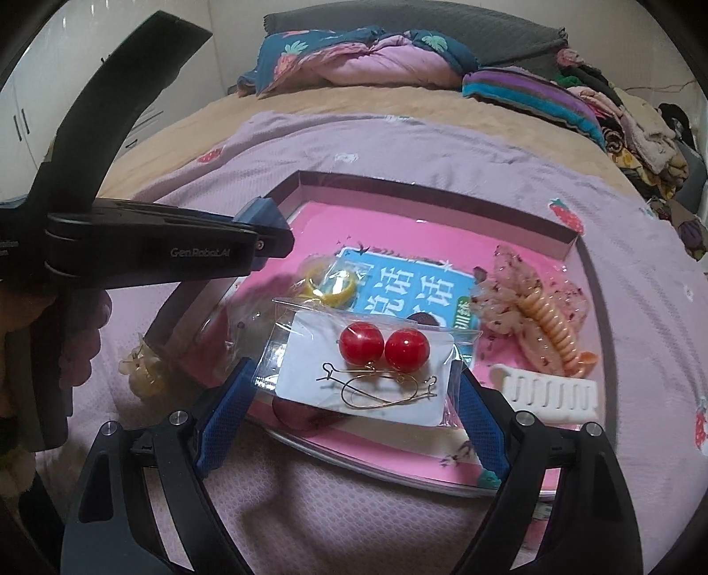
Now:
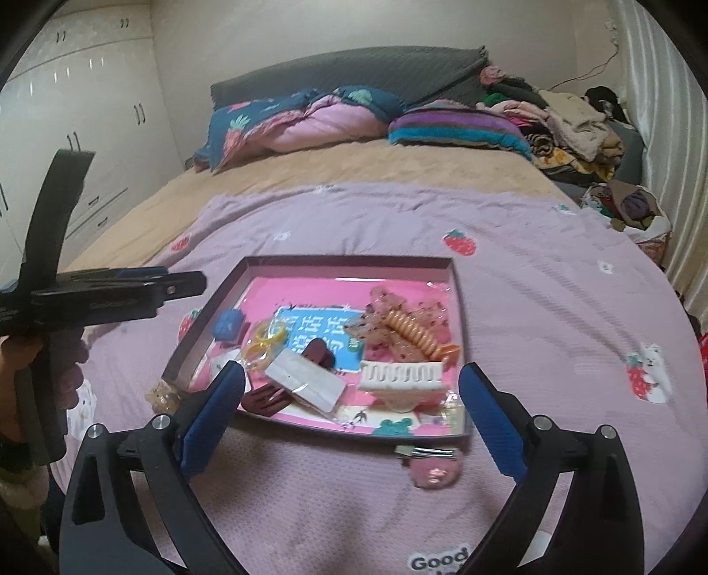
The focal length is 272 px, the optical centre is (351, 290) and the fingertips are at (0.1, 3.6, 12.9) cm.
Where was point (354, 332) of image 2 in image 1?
[479, 310]
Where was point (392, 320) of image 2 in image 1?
[536, 302]
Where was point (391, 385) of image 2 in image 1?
[541, 413]
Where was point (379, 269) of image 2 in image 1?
[487, 220]
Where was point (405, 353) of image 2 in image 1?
[547, 357]
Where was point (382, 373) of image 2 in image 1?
[531, 391]
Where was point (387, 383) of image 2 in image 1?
[537, 409]
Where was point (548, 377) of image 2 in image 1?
[651, 408]
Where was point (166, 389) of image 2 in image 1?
[151, 357]
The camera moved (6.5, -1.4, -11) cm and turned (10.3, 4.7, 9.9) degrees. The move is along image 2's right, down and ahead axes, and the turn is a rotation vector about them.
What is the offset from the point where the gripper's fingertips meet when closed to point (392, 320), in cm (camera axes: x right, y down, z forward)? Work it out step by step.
Match in image 1: (536, 302)
Lens distortion: too large to triangulate
Depth ≈ 25.7 cm
Right of the camera = (x − centre x) × depth ÷ focal length = (392 − 351) × 25.7 ÷ 272 = 3.9 cm
Down from the camera = (y − centre y) × depth ÷ focal length = (320 − 290) × 25.7 ÷ 272 = 2.8 cm
From the fingertips = (right, down, depth) − fingertips = (3.9, 2.8, 25.7) − (0.1, 3.6, 12.9) = (3.8, -0.8, 12.8) cm
If I closed now, would that point be between the fingertips? no
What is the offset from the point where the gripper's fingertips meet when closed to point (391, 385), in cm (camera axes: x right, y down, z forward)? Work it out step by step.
Match in image 1: (541, 413)
Lens distortion: too large to triangulate
Depth ≈ 20.8 cm
Right of the camera ≈ 3.2 cm
Down from the camera ≈ 7.7 cm
From the fingertips = (right, down, depth) − fingertips = (3.2, 7.7, 20.8) − (0.1, 3.6, 12.9) = (3.1, 4.1, 7.9) cm
If I closed now, would that point be between the fingertips? no
